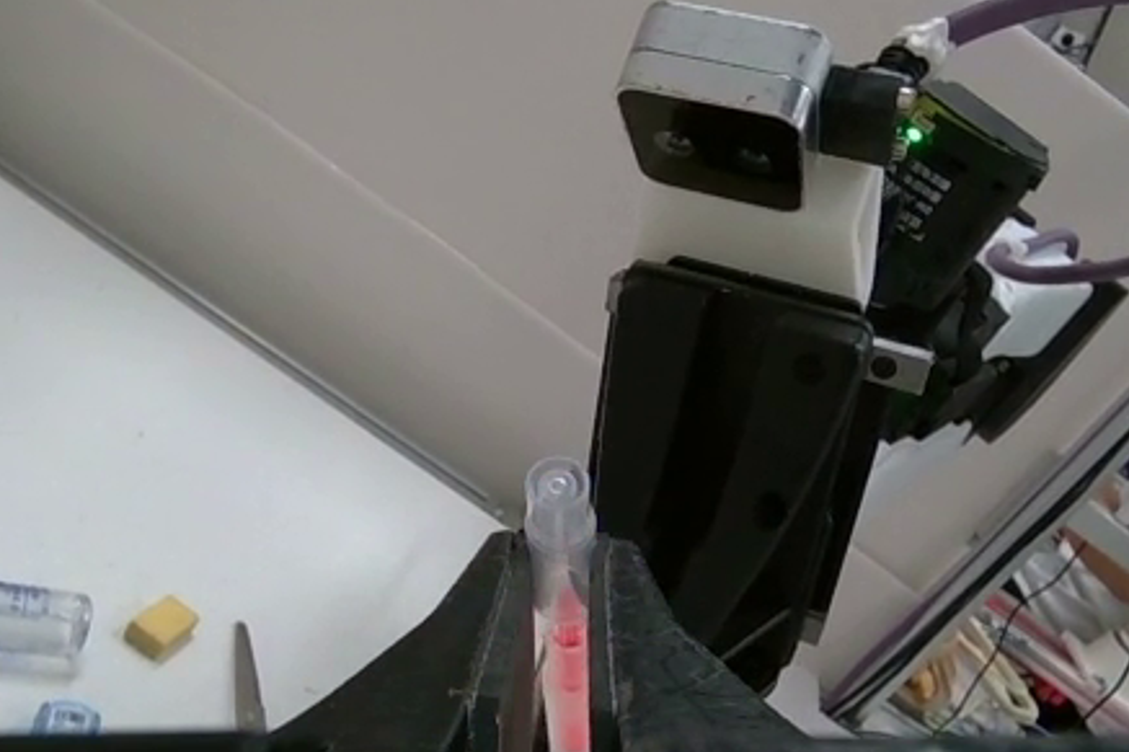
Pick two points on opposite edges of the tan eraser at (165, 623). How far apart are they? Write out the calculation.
True size ≈ 3.2 cm
Edge pixels: (139, 650), (185, 604)
Apparent size = √((185 − 139)² + (650 − 604)²) = 65 px
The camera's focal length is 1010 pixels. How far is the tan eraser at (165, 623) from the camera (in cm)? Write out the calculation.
Distance from the camera = focal length × true size / apparent size = 1010 × 3.2 / 65 = 49.7 cm
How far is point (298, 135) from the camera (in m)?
0.828
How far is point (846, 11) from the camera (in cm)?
74.0
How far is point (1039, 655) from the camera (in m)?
1.364
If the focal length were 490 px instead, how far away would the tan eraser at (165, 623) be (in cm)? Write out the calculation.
Distance from the camera = focal length × true size / apparent size = 490 × 3.2 / 65 = 24.1 cm
